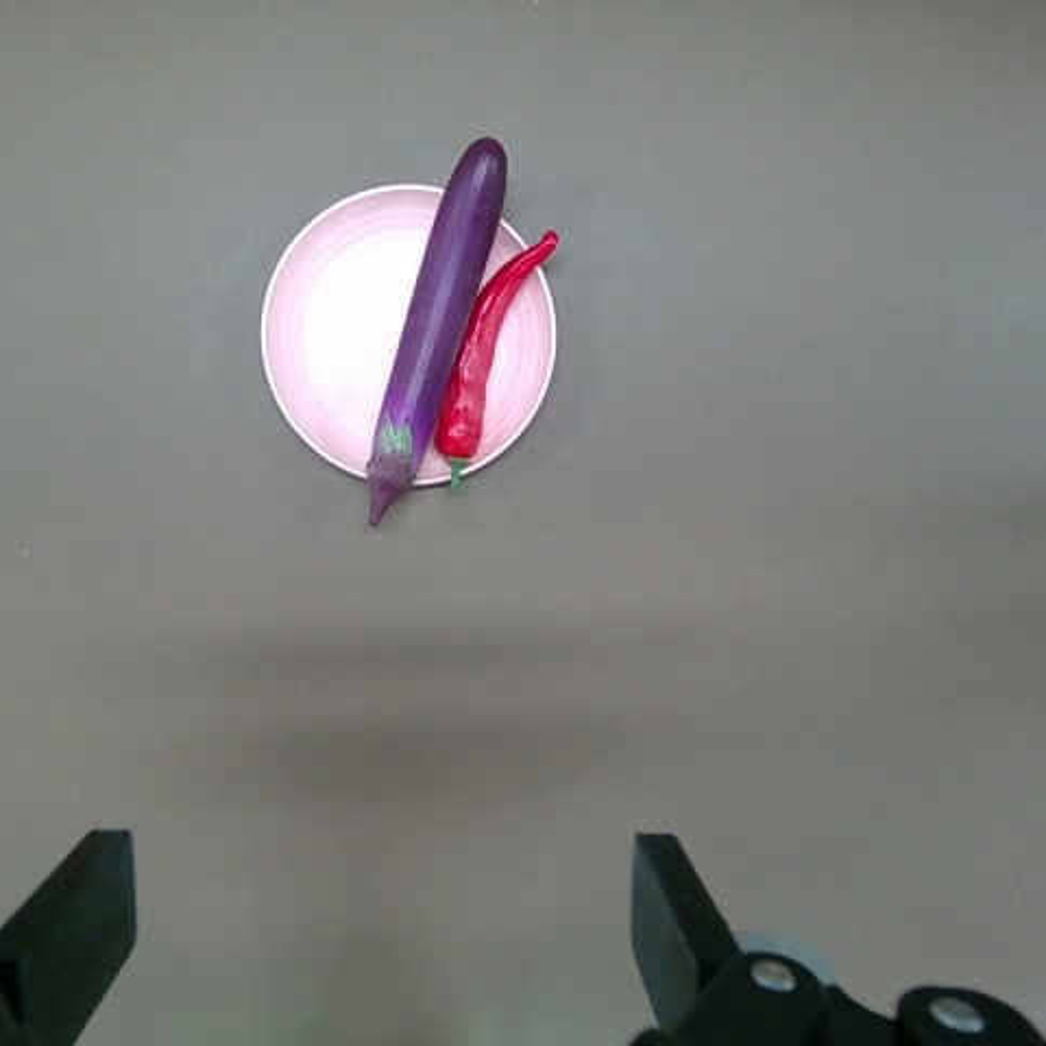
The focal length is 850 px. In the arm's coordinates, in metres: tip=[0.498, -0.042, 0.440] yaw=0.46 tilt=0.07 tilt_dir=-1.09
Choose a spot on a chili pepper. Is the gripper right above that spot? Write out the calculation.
Chili pepper: at (465, 397)
Where the gripper would land: (425, 520)
Gap right in the image ≈ 0.029 m
Gap up in the image ≈ 0.087 m
Image right, in the arm's axes = (cos(yaw), sin(yaw)) = (cos(0.46), sin(0.46)) = (0.896, 0.444)
Image up, in the arm's axes = (-sin(yaw), cos(yaw)) = (-0.444, 0.896)
Move = gap right * image right + gap up * image up = 0.029 * (0.896, 0.444) + 0.087 * (-0.444, 0.896) = (-0.013, 0.091) m
Goal = tip + move = (0.498, -0.042) + (-0.013, 0.091) = (0.485, 0.049) m
Length of the move = sqrt((-0.013)^2 + 0.091^2) = 0.092 m
Lined up (within 0.02 m)? 0.092 >= 0.02, so no
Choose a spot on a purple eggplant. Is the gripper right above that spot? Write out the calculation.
Purple eggplant: at (469, 208)
Where the gripper would land: (425, 520)
Gap right in the image ≈ 0.031 m
Gap up in the image ≈ 0.203 m
Image right, in the arm's axes = (cos(yaw), sin(yaw)) = (cos(0.46), sin(0.46)) = (0.896, 0.444)
Image up, in the arm's axes = (-sin(yaw), cos(yaw)) = (-0.444, 0.896)
Move = gap right * image right + gap up * image up = 0.031 * (0.896, 0.444) + 0.203 * (-0.444, 0.896) = (-0.062, 0.196) m
Goal = tip + move = (0.498, -0.042) + (-0.062, 0.196) = (0.436, 0.154) m
Length of the move = sqrt((-0.062)^2 + 0.196^2) = 0.206 m
Lined up (within 0.02 m)? 0.206 >= 0.02, so no
